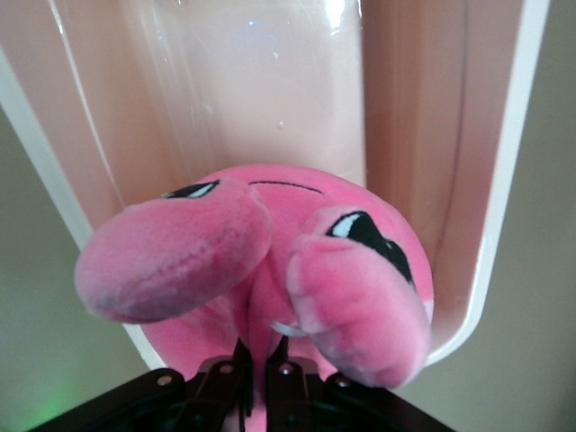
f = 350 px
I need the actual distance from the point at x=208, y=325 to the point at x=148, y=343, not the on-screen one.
4.7 centimetres
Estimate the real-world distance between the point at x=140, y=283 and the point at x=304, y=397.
5.7 centimetres
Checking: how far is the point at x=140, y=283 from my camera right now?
9.2 centimetres
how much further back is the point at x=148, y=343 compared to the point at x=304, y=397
5.7 centimetres
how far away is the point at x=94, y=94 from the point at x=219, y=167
13.4 centimetres
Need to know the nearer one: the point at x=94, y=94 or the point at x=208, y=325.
the point at x=208, y=325
